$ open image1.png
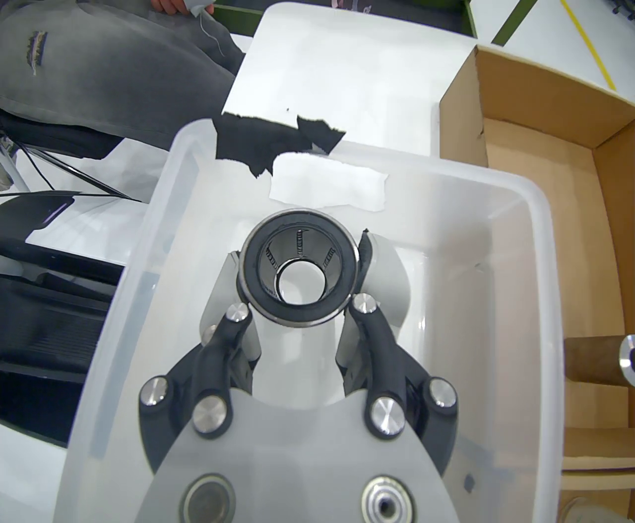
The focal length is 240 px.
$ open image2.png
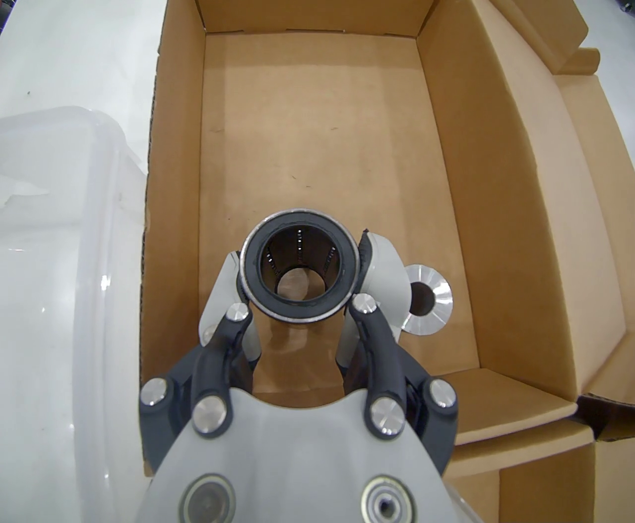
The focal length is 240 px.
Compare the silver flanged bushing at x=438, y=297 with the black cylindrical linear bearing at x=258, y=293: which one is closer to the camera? That would be the black cylindrical linear bearing.
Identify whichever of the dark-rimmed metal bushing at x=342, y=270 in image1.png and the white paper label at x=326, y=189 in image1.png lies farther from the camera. The white paper label is further away.
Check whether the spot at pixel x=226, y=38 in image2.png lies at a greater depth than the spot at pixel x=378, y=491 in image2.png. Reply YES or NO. YES
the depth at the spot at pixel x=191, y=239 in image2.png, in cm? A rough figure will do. About 16 cm from the camera.
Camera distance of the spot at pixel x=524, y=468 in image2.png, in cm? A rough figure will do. The spot at pixel x=524, y=468 in image2.png sits about 14 cm away.
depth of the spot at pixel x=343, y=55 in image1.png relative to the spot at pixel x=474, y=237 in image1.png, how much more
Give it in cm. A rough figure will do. The spot at pixel x=343, y=55 in image1.png is farther by 13 cm.
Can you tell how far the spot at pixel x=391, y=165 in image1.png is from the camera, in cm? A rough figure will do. Approximately 12 cm.
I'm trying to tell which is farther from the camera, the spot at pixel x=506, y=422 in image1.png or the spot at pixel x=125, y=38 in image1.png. The spot at pixel x=125, y=38 in image1.png is more distant.
